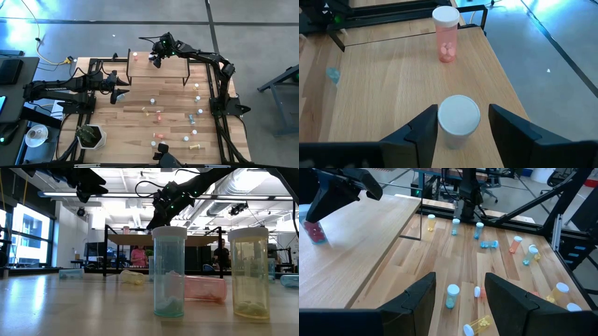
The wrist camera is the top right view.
Question: I need to center on the red bottle @ (446, 33). Shift left or right?
Answer: Left.

Question: remaining end effector advance to the red bottle @ (446, 33)?
Answer: 0.068 m.

Question: Say how far the tool tip is from the white-capped bottle @ (458, 119).
Answer: 0.021 m.

Question: Give the up/down error between the gripper's forward axis and the red bottle @ (446, 33), measured in the wrist camera view.
Answer: Up: 0.049 m.

